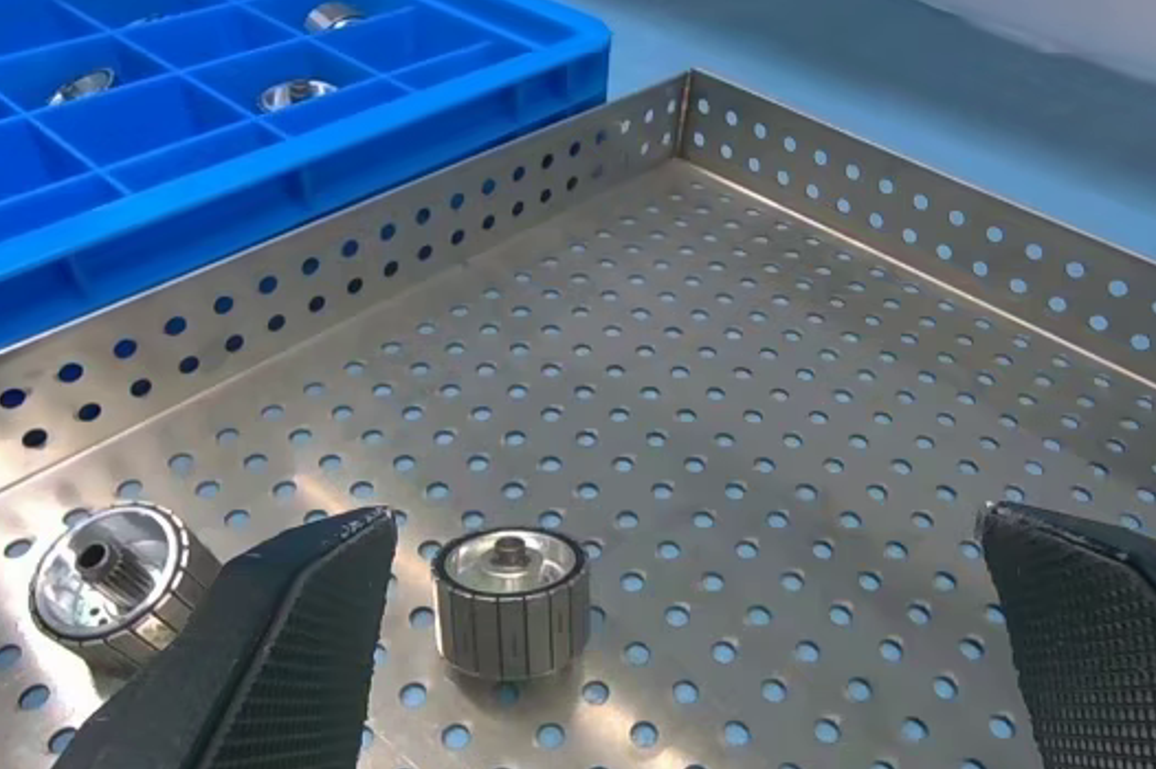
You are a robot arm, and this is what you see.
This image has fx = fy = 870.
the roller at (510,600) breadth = 3.5 centimetres.
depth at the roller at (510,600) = 19.0 centimetres.
